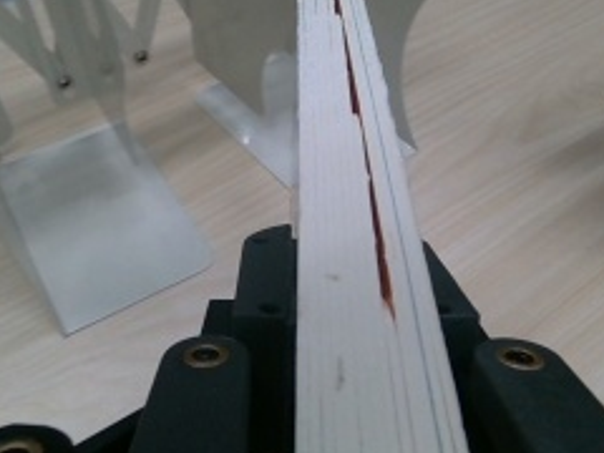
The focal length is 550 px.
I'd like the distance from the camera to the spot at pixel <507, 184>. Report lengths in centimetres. 33.2
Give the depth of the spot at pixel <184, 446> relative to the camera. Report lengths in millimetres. 58
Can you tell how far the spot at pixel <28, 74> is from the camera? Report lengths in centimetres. 38.7
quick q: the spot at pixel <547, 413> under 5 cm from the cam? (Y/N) N
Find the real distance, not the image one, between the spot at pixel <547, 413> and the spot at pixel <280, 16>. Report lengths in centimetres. 24.4
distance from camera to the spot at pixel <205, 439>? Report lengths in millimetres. 59
